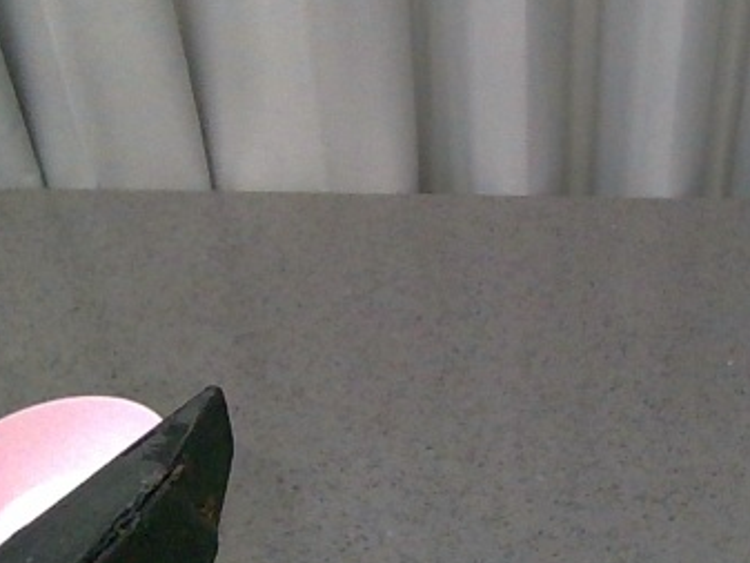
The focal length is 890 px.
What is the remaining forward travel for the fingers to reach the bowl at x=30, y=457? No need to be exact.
Approx. 10 in
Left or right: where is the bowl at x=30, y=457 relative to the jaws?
Left
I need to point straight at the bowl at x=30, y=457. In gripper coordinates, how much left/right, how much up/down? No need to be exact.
Left 10 in / down 10 in
